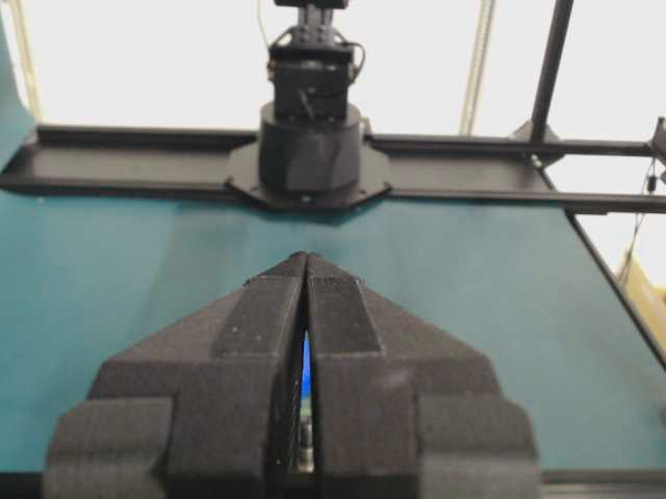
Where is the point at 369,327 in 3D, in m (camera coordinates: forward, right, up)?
(0.112, 0.008, -0.014)

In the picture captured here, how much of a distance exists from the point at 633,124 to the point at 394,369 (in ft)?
4.87

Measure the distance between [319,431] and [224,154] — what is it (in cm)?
87.3

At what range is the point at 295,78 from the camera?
0.72m

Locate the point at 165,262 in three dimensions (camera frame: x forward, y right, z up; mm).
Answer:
(699, -163, -18)

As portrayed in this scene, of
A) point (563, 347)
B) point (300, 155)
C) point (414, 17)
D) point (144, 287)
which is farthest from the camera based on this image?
point (414, 17)

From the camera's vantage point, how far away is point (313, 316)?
12.1 cm

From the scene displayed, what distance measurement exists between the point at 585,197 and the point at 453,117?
25.79 inches

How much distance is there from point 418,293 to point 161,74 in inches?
36.10

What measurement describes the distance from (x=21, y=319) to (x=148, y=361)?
1.840 feet

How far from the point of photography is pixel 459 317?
0.62m

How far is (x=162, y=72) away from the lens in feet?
4.46

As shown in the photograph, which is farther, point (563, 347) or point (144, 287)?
point (144, 287)

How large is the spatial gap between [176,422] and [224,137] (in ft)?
2.96

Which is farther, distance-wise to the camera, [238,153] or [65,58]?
[65,58]

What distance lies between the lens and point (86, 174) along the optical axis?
877 millimetres

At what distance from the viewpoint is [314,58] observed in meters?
0.71

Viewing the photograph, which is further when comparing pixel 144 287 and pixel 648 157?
pixel 648 157

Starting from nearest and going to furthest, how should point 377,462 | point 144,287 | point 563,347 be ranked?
1. point 377,462
2. point 563,347
3. point 144,287

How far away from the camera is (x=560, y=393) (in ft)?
1.77

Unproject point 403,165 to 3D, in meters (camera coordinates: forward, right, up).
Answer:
(0.914, 0.114, 0.110)

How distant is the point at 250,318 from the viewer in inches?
4.93

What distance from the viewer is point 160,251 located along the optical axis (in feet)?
2.35
